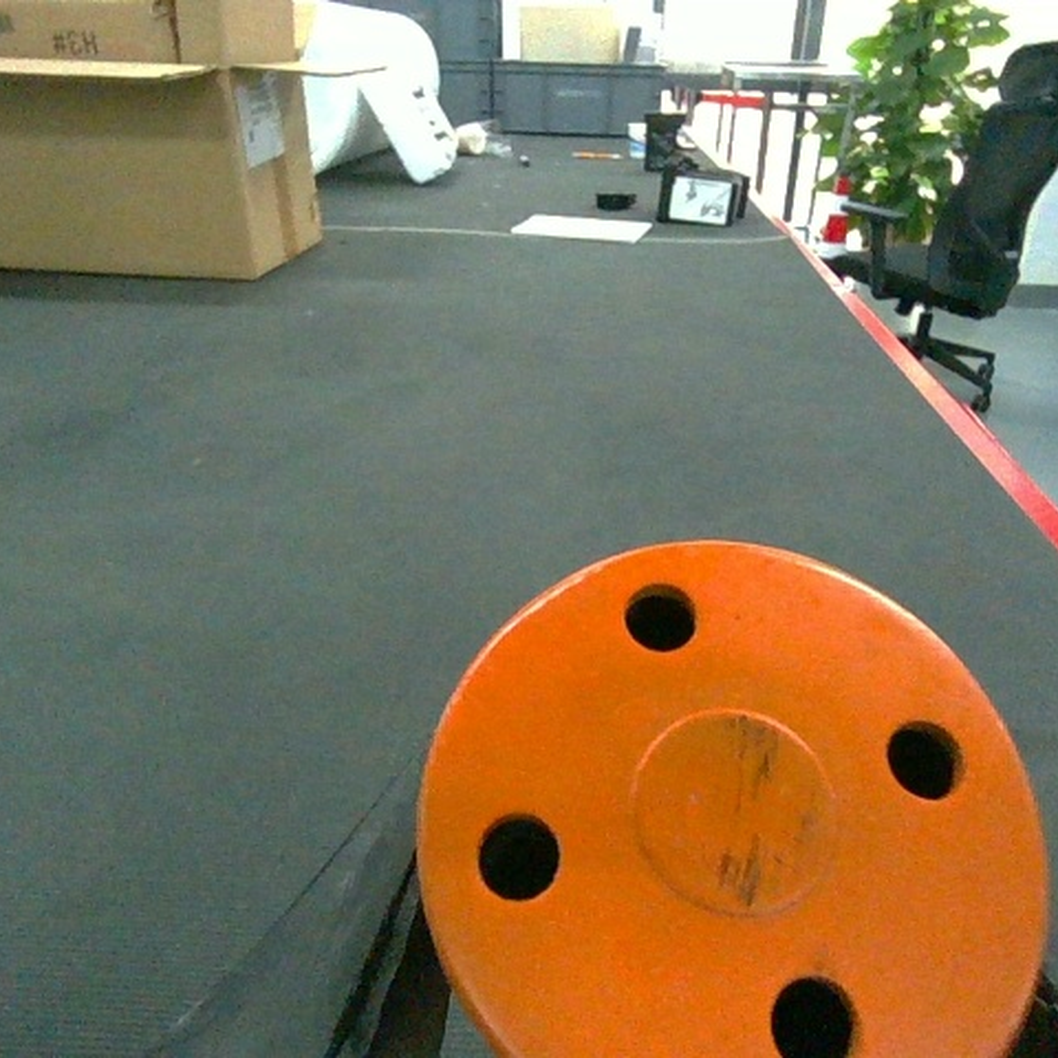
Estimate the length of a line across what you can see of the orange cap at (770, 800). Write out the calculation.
Physical size ~ 4.5 cm
Endpoints: (422, 800), (1032, 800)
Apparent size = 1032 - 422 = 610 px
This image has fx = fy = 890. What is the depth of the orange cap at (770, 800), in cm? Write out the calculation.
Depth = focal length * physical size / apparent size = 890 * 4.5 / 610 = 6.6 cm
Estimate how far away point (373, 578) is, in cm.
54.5
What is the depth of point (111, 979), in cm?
31.2
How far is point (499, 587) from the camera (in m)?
0.54
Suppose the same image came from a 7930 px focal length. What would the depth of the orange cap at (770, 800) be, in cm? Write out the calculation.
Depth = focal length * physical size / apparent size = 7930 * 4.5 / 610 = 58.5 cm
